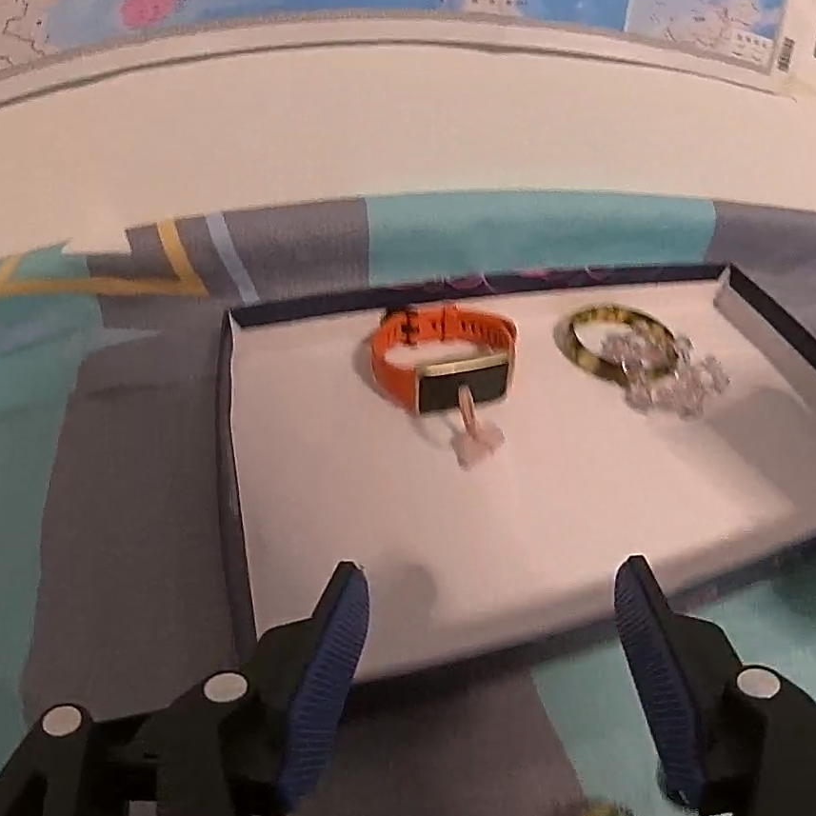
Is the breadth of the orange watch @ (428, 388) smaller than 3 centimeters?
no
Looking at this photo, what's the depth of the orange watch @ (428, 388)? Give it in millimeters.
241 millimeters
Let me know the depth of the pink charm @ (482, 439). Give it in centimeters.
24.0 centimeters
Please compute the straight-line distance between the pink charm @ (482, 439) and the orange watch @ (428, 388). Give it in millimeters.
31 millimeters
